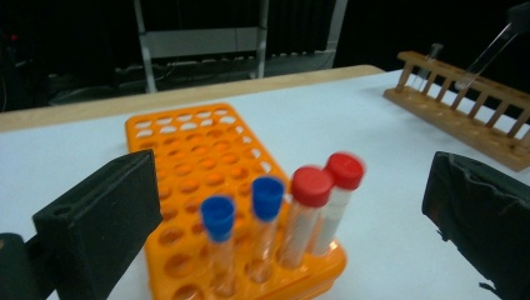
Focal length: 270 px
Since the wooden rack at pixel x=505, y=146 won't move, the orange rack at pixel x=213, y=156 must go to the right in the image to meet it.
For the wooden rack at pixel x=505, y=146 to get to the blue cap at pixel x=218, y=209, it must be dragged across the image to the left.
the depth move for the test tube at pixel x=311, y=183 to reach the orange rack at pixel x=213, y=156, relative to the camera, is farther
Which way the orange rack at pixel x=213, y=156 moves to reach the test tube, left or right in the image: right.
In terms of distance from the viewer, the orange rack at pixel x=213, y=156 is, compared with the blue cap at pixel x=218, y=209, farther.
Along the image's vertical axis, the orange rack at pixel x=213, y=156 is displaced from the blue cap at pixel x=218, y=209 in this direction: up.
